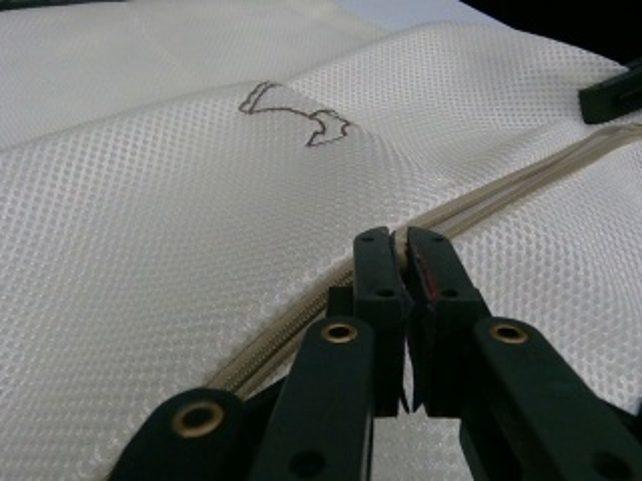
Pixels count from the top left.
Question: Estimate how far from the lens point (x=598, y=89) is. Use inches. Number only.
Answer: 9.6

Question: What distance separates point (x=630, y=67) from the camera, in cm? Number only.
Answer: 24.2

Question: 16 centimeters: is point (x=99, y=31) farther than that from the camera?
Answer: Yes

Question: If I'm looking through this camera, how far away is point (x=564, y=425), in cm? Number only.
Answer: 5.1

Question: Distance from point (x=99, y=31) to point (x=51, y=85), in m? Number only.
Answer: 0.079

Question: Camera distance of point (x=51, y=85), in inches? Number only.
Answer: 11.7

